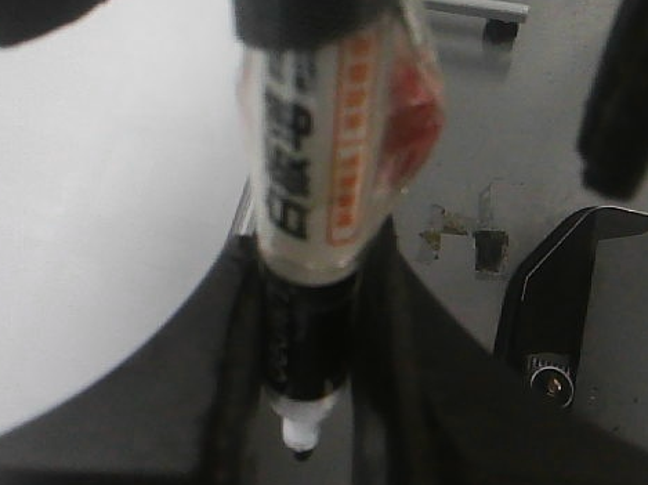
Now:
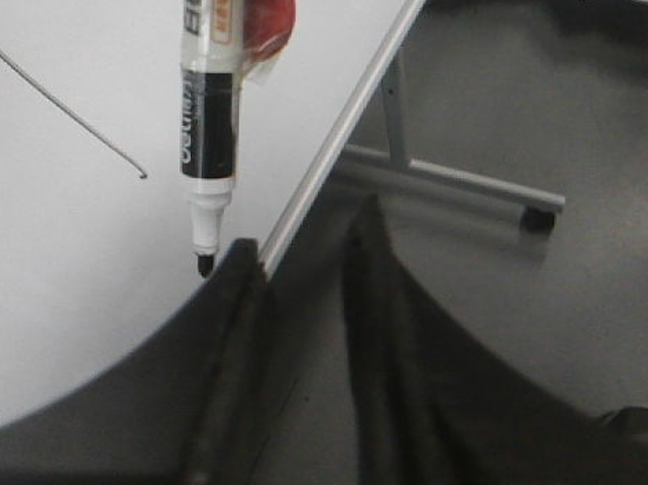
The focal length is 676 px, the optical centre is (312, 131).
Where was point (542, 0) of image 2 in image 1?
out of view
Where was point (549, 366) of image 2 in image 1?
[519, 172]
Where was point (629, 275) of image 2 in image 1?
[591, 74]
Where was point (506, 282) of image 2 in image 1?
[473, 97]
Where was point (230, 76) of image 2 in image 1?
moved
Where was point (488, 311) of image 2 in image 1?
[458, 128]
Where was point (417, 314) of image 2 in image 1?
on the gripper
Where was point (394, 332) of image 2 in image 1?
on the gripper
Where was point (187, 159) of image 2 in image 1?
moved
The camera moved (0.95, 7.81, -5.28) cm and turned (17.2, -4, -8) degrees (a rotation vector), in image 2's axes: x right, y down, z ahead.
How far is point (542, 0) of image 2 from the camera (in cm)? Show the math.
Same point in image 1: out of view, so can't triangulate
Estimated depth ≈ 176.0 cm
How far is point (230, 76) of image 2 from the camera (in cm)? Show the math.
Same point in image 1: it moved, so can't triangulate
Estimated depth ≈ 16.0 cm
